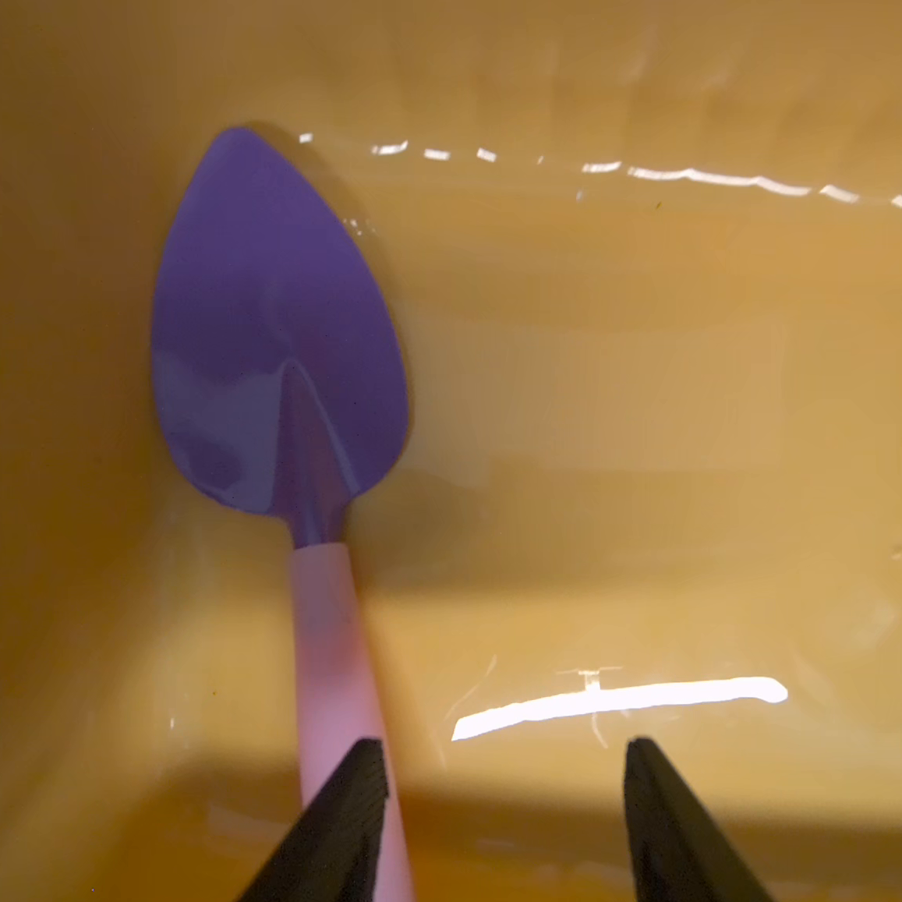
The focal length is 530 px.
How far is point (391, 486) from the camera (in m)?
0.16
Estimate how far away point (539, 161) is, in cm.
16.1
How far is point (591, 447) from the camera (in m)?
0.16
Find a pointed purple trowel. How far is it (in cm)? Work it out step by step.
Pixel: (280, 384)
Edge pixels: (201, 491), (407, 415)
Size in pixels = sqrt((407 - 201)^2 + (491 - 415)^2) = 220 px
True size ≈ 6.5 cm
Depth = focal length * true size / size in pixels = 530 * 6.5 / 220 = 15.7 cm
